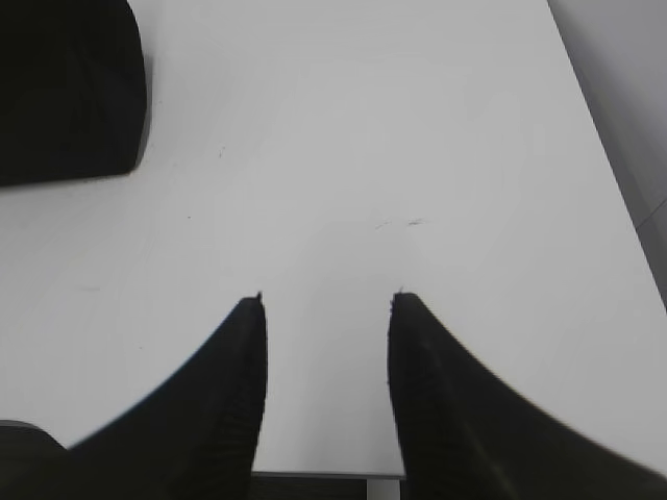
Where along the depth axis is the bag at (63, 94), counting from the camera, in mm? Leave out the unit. 339
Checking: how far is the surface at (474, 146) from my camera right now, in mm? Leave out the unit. 427
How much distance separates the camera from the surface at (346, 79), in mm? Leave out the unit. 466
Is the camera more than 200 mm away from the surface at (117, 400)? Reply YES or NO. YES
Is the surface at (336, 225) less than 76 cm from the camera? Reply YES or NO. YES
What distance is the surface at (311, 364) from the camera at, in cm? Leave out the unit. 32.7
